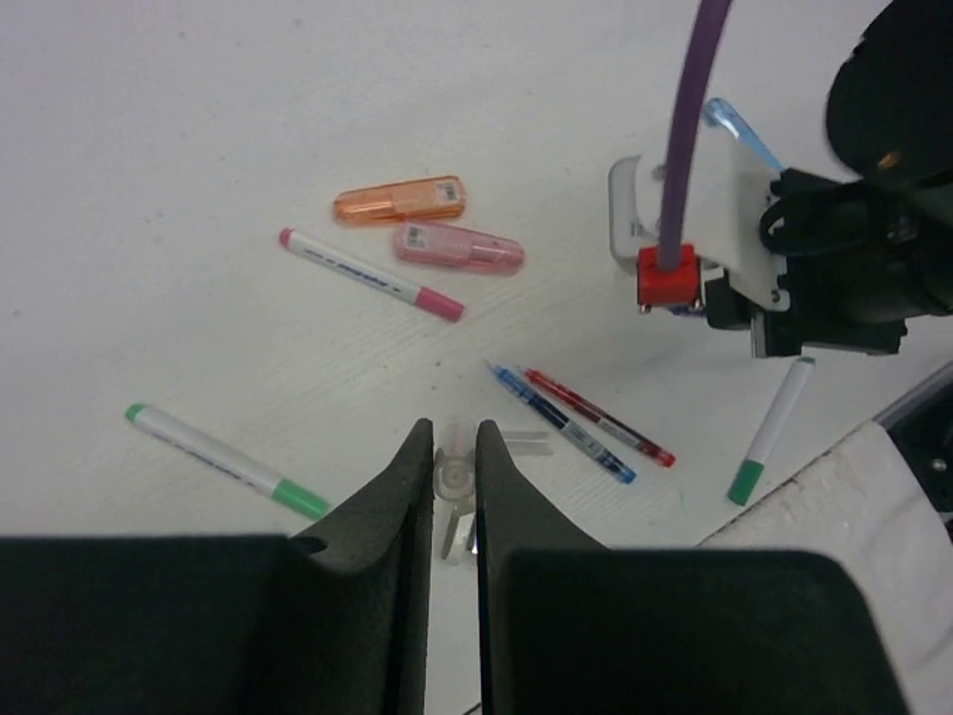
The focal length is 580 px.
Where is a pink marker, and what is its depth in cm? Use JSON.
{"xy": [370, 274], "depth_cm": 36.3}
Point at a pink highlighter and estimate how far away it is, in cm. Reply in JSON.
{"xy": [459, 248], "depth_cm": 37.4}
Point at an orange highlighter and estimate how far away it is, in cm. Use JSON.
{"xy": [399, 201], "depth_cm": 37.2}
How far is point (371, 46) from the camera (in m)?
0.402
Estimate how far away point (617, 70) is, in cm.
44.2
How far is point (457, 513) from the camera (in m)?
0.341
